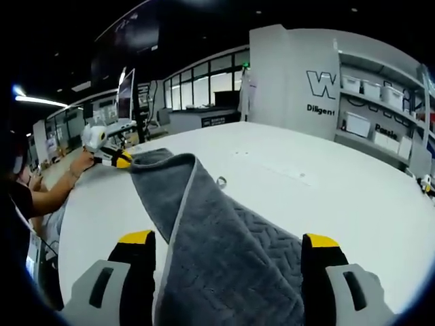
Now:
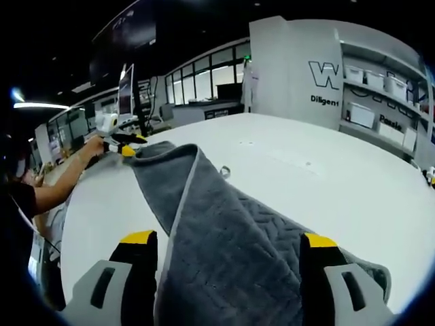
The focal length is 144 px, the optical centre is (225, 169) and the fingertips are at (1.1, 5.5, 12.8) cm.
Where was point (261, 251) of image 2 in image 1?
[255, 258]
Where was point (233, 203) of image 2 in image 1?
[229, 213]
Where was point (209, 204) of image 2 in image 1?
[206, 214]
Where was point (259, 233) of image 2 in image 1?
[254, 242]
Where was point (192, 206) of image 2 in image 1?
[190, 215]
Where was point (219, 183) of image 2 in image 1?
[216, 193]
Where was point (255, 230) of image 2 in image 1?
[250, 239]
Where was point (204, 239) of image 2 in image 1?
[201, 247]
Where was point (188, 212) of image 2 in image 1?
[186, 221]
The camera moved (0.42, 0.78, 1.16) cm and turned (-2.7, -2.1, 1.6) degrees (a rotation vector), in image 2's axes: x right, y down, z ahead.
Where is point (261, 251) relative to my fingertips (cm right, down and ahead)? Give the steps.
In image 1: (255, 258)
Lens distortion: too large to triangulate
Depth by eye ≈ 14.0 cm
Right of the camera ≈ 4.0 cm
Down from the camera ≈ 9.3 cm
From the fingertips = (right, down, depth) − fingertips = (4.0, 9.3, 14.0) − (1.1, 5.5, 12.8) = (2.9, 3.8, 1.2) cm
Would the fingertips close on that exact spot? no
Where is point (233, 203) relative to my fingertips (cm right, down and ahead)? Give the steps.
In image 1: (229, 213)
Lens distortion: small
Corrected for the turn = (229, 213) rotated by (2.7, 2.1, -1.6) degrees = (235, 206)
Parallax in y = 206 − 203 = 3 px, too small to triangulate
Depth by eye ≈ 20.3 cm
Right of the camera = (x − centre x) × depth ÷ focal length = (233 − 225) × 20.3 ÷ 144 = 1.1 cm
Down from the camera = (y − centre y) × depth ÷ focal length = (203 − 169) × 20.3 ÷ 144 = 4.8 cm
From the fingertips = (right, down, depth) − fingertips = (1.1, 4.8, 20.3) − (1.1, 5.5, 12.8) = (0.0, -0.7, 7.5) cm
Would the fingertips close on that exact spot? no
